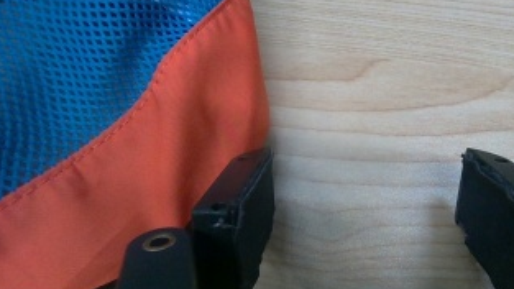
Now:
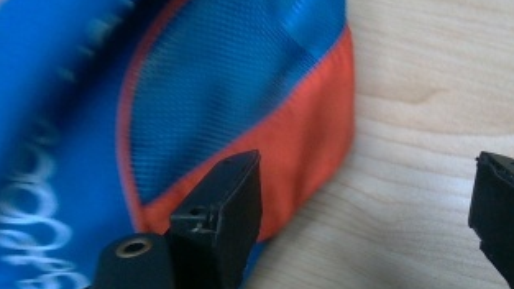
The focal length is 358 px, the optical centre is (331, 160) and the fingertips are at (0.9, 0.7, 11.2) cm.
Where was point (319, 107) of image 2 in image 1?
[203, 88]
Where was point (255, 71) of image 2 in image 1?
[88, 44]
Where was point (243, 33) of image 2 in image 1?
out of view
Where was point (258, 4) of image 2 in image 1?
out of view
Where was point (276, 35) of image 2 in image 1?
out of view
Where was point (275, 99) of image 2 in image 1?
[130, 84]
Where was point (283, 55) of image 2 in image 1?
[131, 18]
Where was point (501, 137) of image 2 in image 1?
[465, 104]
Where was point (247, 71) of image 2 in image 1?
[75, 46]
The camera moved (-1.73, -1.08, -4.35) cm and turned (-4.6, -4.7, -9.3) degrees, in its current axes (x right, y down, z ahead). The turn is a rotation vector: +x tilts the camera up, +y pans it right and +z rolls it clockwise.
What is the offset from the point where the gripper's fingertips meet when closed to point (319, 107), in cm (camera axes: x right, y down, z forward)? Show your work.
In image 1: (203, 88)
Lens distortion: small
With the camera's turn undone = (203, 88) rotated by (4.6, 4.7, 9.3) degrees = (248, 42)
Parallax in x = 248 − 319 = -71 px
Pixels from centre = 248 − 331 = -83 px
Depth = (focal length × move right − pixels from centre × move ahead) / parallax = (358 × (-1.73) − (-83) × (-4.35)) / (-71) = (-619.34 − 361.05) / (-71) = -980.39 / (-71) = 13.8 cm
Right of the camera = (x − centre x) × depth / focal length = (319 − 331) × 13.8 / 358 = -0.5 cm
Down from the camera = (y − centre y) × depth / focal length = (107 − 160) × 13.8 / 358 = -2.0 cm
From the fingertips = (right, down, depth) − fingertips = (-0.5, -2.0, 13.8) − (0.9, 0.7, 11.2) = (-1.4, -2.7, 2.6) cm
Between the fingers? no
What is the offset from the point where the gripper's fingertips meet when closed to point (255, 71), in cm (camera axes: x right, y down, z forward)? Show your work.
In image 1: (88, 44)
Lens distortion: small
With the camera's turn undone = (88, 44) rotated by (4.6, 4.7, 9.3) degrees = (145, -17)
Parallax in x = 145 − 255 = -110 px
Pixels from centre = 145 − 331 = -186 px
Depth = (focal length × move right − pixels from centre × move ahead) / parallax = (358 × (-1.73) − (-186) × (-4.35)) / (-110) = (-619.34 − 809.1) / (-110) = -1428.44 / (-110) = 13.0 cm
Right of the camera = (x − centre x) × depth / focal length = (255 − 331) × 13.0 / 358 = -2.8 cm
Down from the camera = (y − centre y) × depth / focal length = (71 − 160) × 13.0 / 358 = -3.2 cm
From the fingertips = (right, down, depth) − fingertips = (-2.8, -3.2, 13.0) − (0.9, 0.7, 11.2) = (-3.7, -3.9, 1.8) cm
Between the fingers? no
